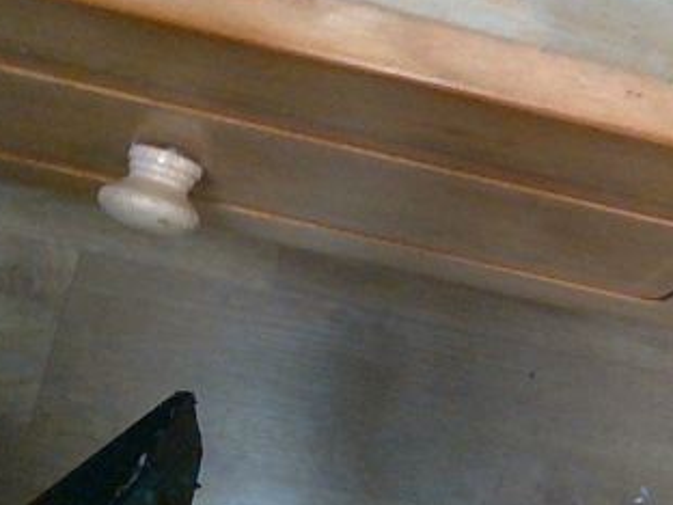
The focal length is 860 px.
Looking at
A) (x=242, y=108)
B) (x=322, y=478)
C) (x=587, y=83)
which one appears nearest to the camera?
(x=587, y=83)

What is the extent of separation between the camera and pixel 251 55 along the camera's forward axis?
165mm

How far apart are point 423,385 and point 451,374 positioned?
0.019 m

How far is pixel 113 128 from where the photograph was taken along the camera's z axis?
22.2cm

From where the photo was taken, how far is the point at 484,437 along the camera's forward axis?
527 millimetres

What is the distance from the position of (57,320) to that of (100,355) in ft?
0.110

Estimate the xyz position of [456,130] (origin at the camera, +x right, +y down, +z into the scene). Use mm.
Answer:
(25, -25, 174)

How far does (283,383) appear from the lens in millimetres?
535

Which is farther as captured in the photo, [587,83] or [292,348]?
[292,348]

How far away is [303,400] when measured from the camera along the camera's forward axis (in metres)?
0.533

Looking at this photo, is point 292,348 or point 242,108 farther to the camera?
point 292,348

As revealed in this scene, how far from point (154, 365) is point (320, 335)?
0.100 m

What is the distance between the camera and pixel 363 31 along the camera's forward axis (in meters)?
0.159

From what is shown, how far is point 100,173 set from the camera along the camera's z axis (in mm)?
266

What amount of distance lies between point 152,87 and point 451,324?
37.9 cm

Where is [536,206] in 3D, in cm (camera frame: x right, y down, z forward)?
(4.8, -1.1, 20.2)

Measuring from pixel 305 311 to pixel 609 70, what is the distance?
1.317 feet

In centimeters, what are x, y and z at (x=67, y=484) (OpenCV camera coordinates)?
(-2.5, 2.2, 8.7)

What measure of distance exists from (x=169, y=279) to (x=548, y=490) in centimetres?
26.7

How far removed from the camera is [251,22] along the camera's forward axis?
0.160m

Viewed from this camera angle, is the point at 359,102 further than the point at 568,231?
No

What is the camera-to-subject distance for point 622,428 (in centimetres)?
53.1

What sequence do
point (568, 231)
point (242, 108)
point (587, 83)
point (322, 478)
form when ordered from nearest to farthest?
point (587, 83)
point (242, 108)
point (568, 231)
point (322, 478)
